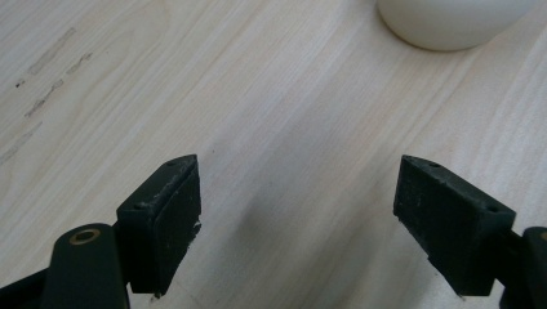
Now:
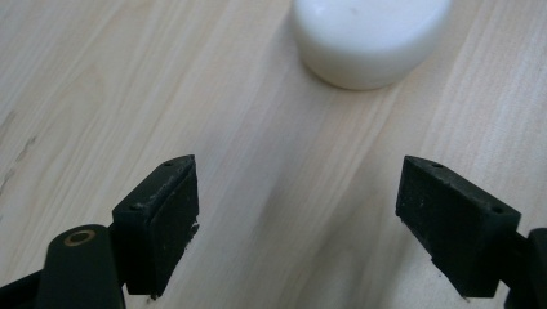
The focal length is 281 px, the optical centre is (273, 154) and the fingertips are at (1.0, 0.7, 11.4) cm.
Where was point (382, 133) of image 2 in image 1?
[446, 105]
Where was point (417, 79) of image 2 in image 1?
[499, 44]
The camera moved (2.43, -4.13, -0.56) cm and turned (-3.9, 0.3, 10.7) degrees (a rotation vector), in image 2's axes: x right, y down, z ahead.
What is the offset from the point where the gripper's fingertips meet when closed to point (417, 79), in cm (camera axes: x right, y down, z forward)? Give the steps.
In image 1: (499, 44)
Lens distortion: small
Corrected for the turn = (499, 44) rotated by (3.9, -0.3, -10.7) degrees = (478, -20)
Shift in y = -20 - 79 = -99 px
Pixels from centre = -20 - 154 = -174 px
Depth = (focal length * move down - pixels from centre * move ahead) / shift = (281 * (-4.13) - (-174) * (-0.56)) / (-99) = (-1160.53 - 97.44) / (-99) = -1257.97 / (-99) = 12.7 cm
Right of the camera = (x - centre x) * depth / focal length = (417 - 273) * 12.7 / 281 = 6.5 cm
Down from the camera = (y - centre y) * depth / focal length = (79 - 154) * 12.7 / 281 = -3.4 cm
From the fingertips = (right, down, depth) - fingertips = (6.5, -3.4, 12.7) - (1.0, 0.7, 11.4) = (5.5, -4.1, 1.3) cm
Between the fingers? no
